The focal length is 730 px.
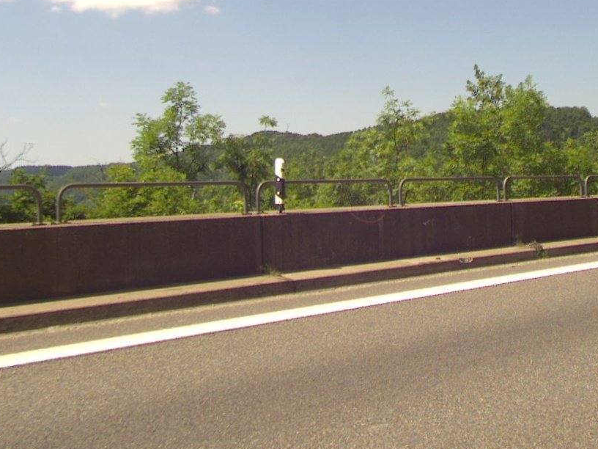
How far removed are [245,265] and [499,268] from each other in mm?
3622

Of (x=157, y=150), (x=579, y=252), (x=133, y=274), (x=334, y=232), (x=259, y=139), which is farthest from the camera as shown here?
(x=259, y=139)

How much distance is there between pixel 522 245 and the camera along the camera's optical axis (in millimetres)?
11390

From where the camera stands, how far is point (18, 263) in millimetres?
7225

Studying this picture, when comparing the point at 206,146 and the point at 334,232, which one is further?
the point at 206,146

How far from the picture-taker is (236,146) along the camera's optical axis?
2008cm

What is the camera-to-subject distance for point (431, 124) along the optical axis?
20.8 meters

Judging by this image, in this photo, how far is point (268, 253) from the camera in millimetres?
9057

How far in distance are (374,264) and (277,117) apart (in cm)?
1107

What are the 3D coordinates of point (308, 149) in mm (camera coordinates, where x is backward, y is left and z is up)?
(-25282, -353, 2532)

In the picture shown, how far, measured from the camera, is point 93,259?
769 centimetres

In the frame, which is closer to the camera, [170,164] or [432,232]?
[432,232]

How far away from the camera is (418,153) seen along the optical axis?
67.6 feet

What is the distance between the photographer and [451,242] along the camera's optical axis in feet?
36.3

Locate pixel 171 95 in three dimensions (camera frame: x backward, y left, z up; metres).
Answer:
(-17.46, 3.06, 3.00)

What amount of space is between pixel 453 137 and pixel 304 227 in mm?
12231

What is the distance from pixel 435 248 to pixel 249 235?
335 centimetres

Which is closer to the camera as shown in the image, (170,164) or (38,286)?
(38,286)

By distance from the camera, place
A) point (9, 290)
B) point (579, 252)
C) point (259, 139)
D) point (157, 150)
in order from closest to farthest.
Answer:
point (9, 290)
point (579, 252)
point (157, 150)
point (259, 139)

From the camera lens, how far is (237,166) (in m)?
19.8

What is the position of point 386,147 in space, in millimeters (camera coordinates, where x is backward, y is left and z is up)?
(-21632, -2656, 2248)

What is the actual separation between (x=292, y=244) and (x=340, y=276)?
0.76 meters

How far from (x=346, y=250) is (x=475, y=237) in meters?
2.66
